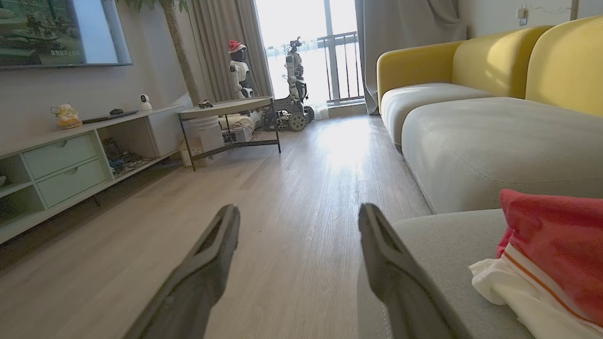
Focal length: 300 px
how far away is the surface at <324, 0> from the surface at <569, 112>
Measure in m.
approx 3.17 metres
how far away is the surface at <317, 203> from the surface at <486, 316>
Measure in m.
approx 1.14 metres
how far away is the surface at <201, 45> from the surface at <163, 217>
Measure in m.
approx 2.68 metres
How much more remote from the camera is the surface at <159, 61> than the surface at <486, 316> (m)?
Depth difference is 2.53 metres.
